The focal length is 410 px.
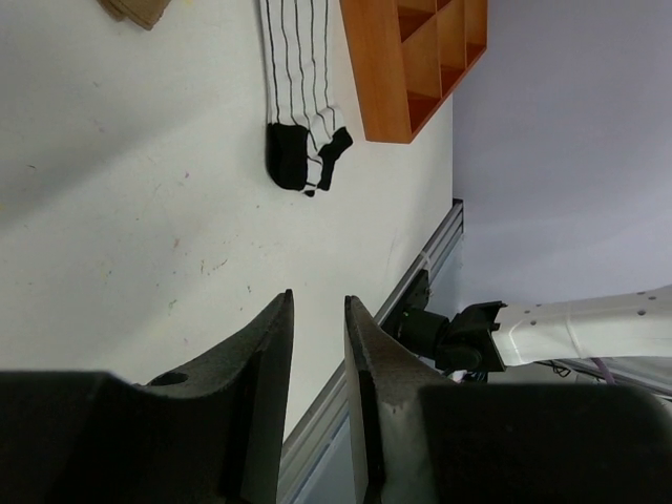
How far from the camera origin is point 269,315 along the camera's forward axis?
119 millimetres

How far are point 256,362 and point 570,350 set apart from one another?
451mm

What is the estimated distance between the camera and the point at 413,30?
37.5 cm

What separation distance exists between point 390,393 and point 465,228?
76.4 centimetres

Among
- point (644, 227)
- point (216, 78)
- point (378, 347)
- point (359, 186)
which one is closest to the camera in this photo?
point (378, 347)

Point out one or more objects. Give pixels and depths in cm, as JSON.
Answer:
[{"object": "striped sock", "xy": [299, 95], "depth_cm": 30.4}]

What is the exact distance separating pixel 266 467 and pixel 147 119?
192 mm

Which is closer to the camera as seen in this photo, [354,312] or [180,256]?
[354,312]

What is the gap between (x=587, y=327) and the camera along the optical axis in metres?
0.418

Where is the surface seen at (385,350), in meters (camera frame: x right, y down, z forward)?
(0.012, 0.022, 0.093)

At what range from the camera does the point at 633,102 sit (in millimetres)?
532

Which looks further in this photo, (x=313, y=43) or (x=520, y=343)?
(x=520, y=343)

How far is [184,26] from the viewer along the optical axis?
0.738 ft

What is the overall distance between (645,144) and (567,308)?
11.32 inches

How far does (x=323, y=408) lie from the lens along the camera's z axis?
454 mm

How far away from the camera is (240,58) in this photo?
0.861ft

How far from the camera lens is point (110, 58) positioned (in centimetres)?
19.7

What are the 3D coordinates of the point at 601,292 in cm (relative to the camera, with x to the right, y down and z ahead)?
(46.7, 6.6, 71.2)
